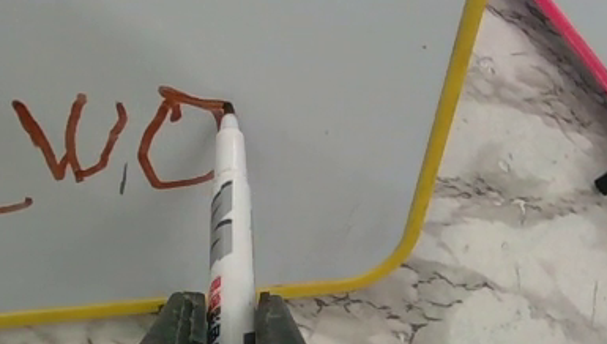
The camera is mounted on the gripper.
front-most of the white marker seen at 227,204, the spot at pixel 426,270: The white marker seen at 227,204.
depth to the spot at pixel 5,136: 7.3 inches.
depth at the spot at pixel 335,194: 9.1 inches.
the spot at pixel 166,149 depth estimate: 8.0 inches.
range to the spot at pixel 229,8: 7.2 inches.
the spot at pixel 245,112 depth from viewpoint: 8.0 inches.
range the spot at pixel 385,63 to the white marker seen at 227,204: 2.9 inches.
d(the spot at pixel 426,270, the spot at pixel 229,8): 6.2 inches.
